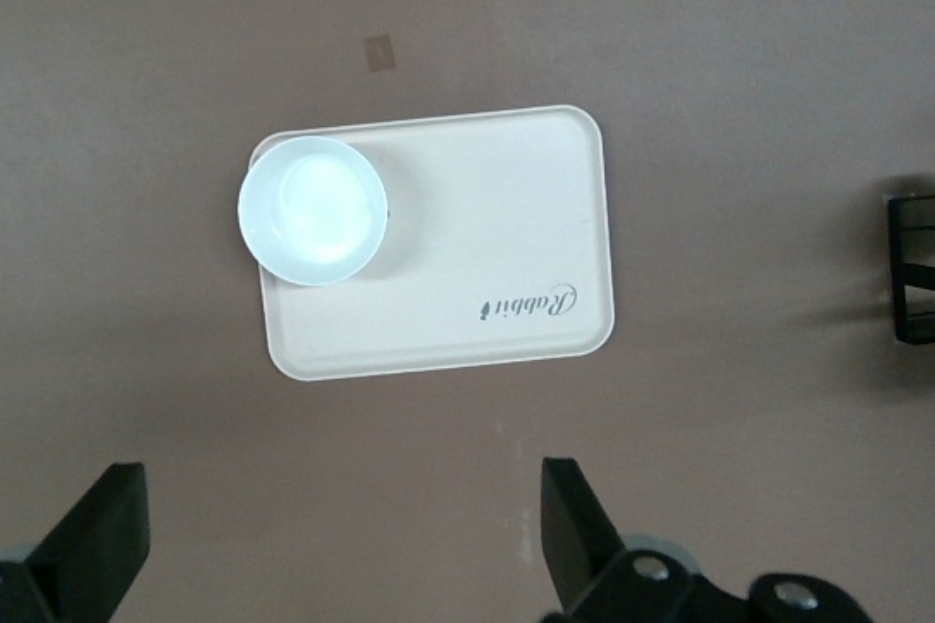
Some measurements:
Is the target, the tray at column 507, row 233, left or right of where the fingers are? right
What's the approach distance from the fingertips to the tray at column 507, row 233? around 0.43 m
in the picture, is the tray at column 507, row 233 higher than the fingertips yes
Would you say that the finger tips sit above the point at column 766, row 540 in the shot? yes
